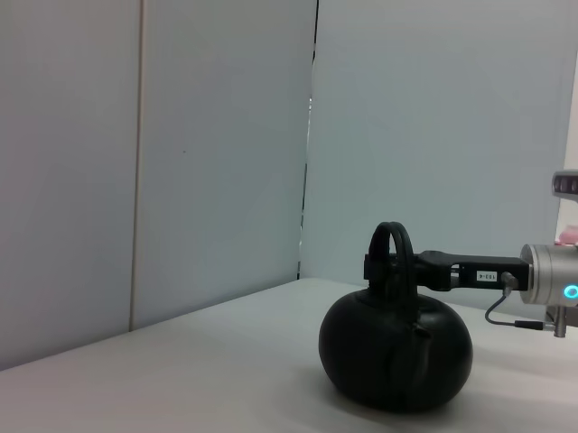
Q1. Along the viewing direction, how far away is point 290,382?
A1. 511 millimeters

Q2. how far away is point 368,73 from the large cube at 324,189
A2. no large cube in view

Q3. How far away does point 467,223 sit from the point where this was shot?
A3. 842 millimeters

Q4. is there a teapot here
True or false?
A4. true

